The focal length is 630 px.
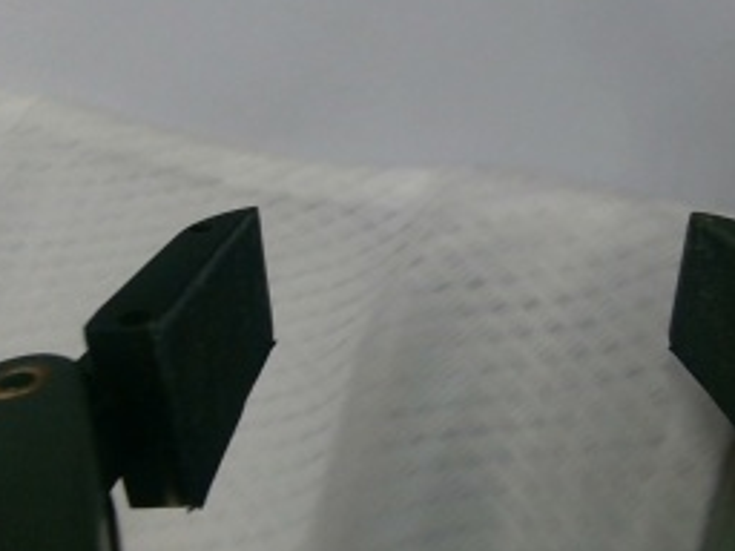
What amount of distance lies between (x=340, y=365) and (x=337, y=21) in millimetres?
120

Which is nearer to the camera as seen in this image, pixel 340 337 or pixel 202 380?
pixel 202 380

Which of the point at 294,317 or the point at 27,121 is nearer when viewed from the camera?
the point at 294,317

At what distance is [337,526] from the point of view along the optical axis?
152 mm

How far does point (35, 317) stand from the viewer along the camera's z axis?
0.185 metres

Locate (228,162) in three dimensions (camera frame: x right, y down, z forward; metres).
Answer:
(-0.042, -0.035, 0.198)

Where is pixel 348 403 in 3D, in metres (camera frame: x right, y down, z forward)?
(-0.004, 0.033, 0.164)

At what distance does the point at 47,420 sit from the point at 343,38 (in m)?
0.175

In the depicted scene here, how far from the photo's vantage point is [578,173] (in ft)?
0.615

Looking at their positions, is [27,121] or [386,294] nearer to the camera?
[386,294]

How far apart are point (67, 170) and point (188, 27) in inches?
2.52

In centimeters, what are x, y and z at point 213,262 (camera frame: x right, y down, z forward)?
(-2.1, -0.2, 8.9)

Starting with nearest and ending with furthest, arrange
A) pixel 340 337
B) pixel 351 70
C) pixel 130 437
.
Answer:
pixel 130 437 < pixel 340 337 < pixel 351 70

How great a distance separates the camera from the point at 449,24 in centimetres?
20.9

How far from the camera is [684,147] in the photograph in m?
0.184

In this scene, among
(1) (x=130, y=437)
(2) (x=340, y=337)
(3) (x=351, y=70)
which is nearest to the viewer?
(1) (x=130, y=437)

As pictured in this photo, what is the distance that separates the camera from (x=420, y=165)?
19.4 cm

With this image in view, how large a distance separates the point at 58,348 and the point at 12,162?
6.8 cm

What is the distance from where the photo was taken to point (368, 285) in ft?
0.584

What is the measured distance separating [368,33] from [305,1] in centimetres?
2.7

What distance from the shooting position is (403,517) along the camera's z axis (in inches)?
5.80

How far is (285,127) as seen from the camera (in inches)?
7.98

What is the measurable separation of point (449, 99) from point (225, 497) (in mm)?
135
